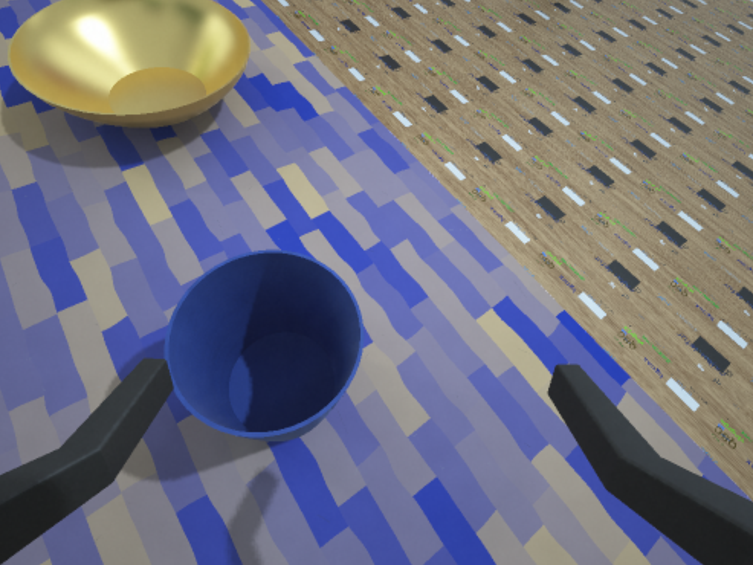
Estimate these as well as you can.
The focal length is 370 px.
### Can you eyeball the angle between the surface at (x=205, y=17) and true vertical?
about 36 deg

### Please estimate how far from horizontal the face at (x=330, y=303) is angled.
about 87 deg

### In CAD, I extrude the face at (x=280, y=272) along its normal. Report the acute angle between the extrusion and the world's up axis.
about 87 deg

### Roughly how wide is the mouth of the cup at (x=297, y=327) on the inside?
about 71 millimeters

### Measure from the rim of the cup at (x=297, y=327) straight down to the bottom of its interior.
about 85 millimeters

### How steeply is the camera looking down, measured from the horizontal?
about 61 deg

